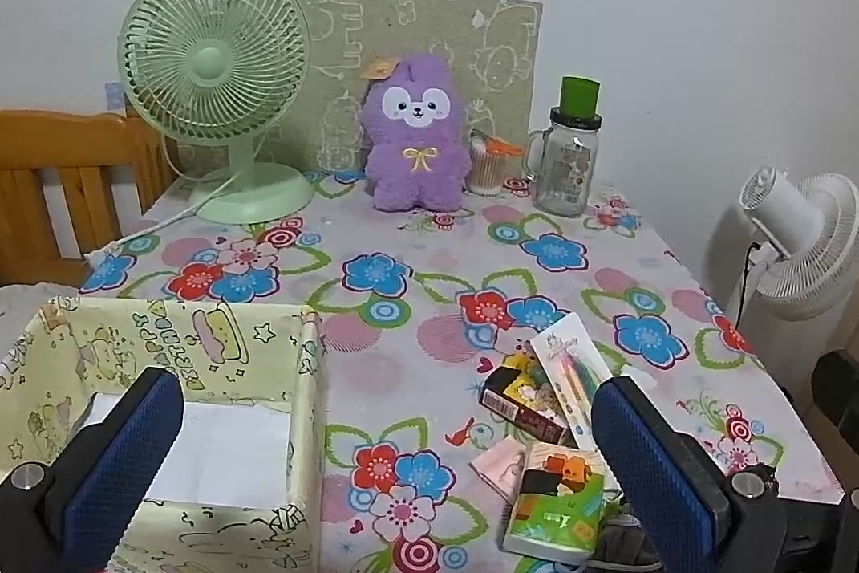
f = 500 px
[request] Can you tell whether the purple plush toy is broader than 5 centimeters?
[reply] yes
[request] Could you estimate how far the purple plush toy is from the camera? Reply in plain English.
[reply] 63.6 centimeters, roughly.
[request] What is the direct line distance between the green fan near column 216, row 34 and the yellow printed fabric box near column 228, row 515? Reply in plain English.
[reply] Roughly 45.0 centimeters.
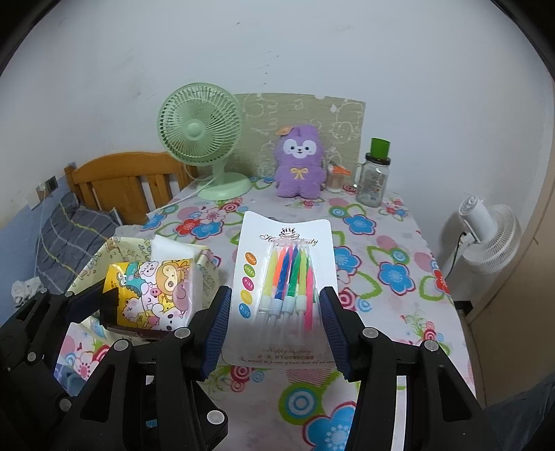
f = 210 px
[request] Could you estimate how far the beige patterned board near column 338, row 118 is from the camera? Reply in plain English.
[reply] 55.1 centimeters, roughly.
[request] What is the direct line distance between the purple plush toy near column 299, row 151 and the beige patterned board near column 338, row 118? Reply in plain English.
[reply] Roughly 17.5 centimeters.
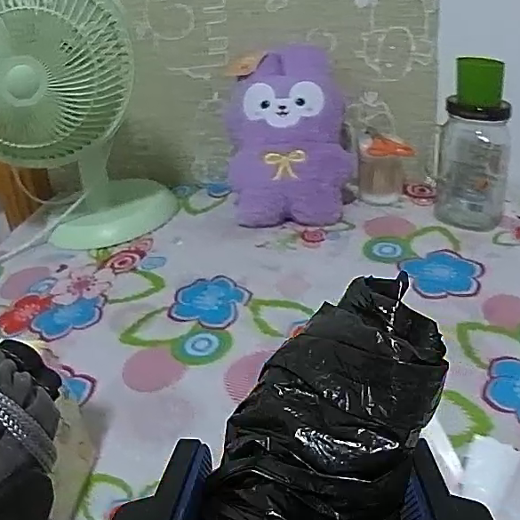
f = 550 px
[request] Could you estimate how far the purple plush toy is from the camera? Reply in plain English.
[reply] 57.7 centimeters, roughly.
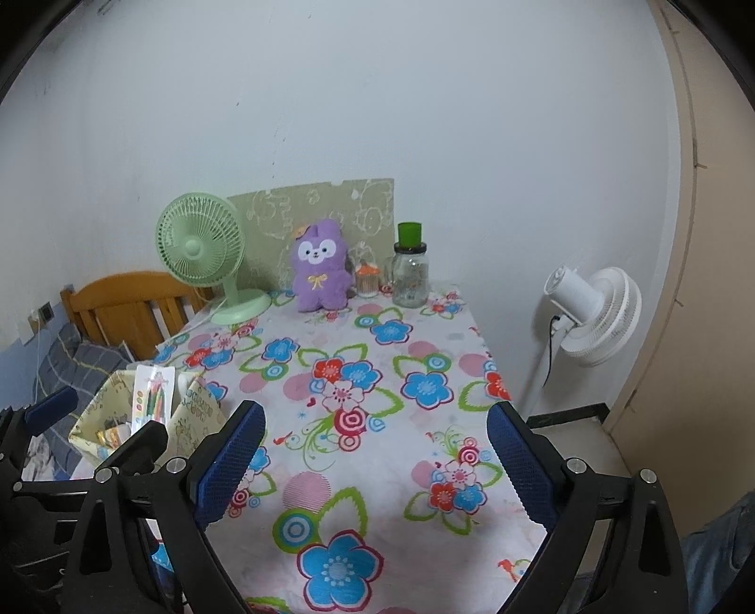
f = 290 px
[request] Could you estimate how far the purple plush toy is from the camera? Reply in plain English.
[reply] 64.9 centimeters, roughly.
